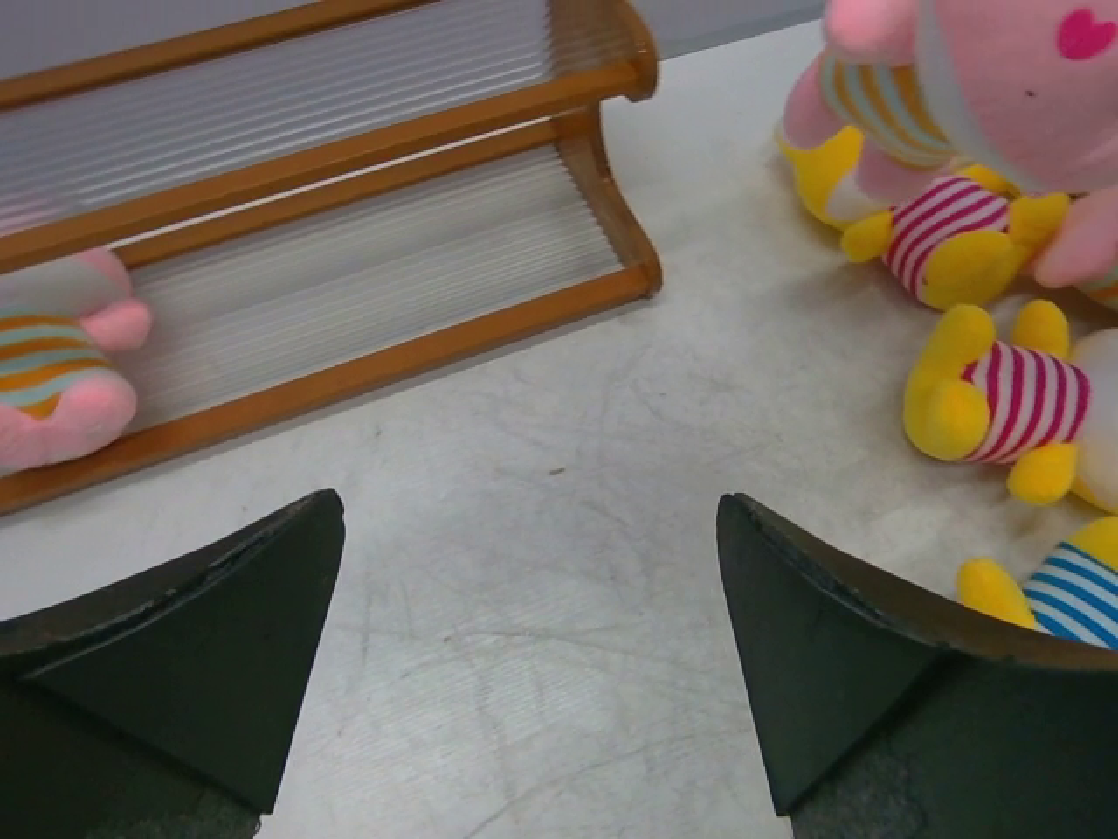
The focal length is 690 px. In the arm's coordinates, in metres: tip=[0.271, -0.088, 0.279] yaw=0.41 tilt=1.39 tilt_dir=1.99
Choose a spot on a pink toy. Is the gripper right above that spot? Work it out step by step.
Pink toy: pixel (72, 310)
Spot straight below the gripper: (556, 689)
Error right in the image ~ -0.298 m
Error up in the image ~ 0.202 m
Image right, in the arm's axes = (cos(yaw), sin(yaw)) = (cos(0.41), sin(0.41)) = (0.917, 0.399)
Image up, in the arm's axes = (-sin(yaw), cos(yaw)) = (-0.399, 0.917)
Move = error right * image right + error up * image up = -0.298 * (0.917, 0.399) + 0.202 * (-0.399, 0.917) = (-0.354, 0.066) m
Target = tip + move = (0.271, -0.088) + (-0.354, 0.066) = (-0.083, -0.022) m
Length of the move = sqrt((-0.354)**2 + 0.066**2) = 0.360 m
Lined up (within 0.02 m)? 0.360 >= 0.02, so no
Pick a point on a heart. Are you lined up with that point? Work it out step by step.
Heart: pixel (1085, 39)
Spot straight below the gripper: (556, 689)
Error right in the image ~ 0.164 m
Error up in the image ~ 0.149 m
Image right, in the arm's axes = (cos(yaw), sin(yaw)) = (cos(0.41), sin(0.41)) = (0.917, 0.399)
Image up, in the arm's axes = (-sin(yaw), cos(yaw)) = (-0.399, 0.917)
Move = error right * image right + error up * image up = 0.164 * (0.917, 0.399) + 0.149 * (-0.399, 0.917) = (0.091, 0.202) m
Target = tip + move = (0.271, -0.088) + (0.091, 0.202) = (0.362, 0.114) m
Length of the move = sqrt(0.091**2 + 0.202**2) = 0.222 m
Lined up (within 0.02 m)? 0.222 >= 0.02, so no
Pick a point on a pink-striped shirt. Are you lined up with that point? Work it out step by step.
Pink-striped shirt: pixel (1038, 394)
Spot straight below the gripper: (556, 689)
Error right in the image ~ 0.270 m
Error up in the image ~ 0.150 m
Image right, in the arm's axes = (cos(yaw), sin(yaw)) = (cos(0.41), sin(0.41)) = (0.917, 0.399)
Image up, in the arm's axes = (-sin(yaw), cos(yaw)) = (-0.399, 0.917)
Move = error right * image right + error up * image up = 0.270 * (0.917, 0.399) + 0.150 * (-0.399, 0.917) = (0.188, 0.245) m
Target = tip + move = (0.271, -0.088) + (0.188, 0.245) = (0.459, 0.157) m
Length of the move = sqrt(0.188**2 + 0.245**2) = 0.309 m
Lined up (within 0.02 m)? 0.309 >= 0.02, so no
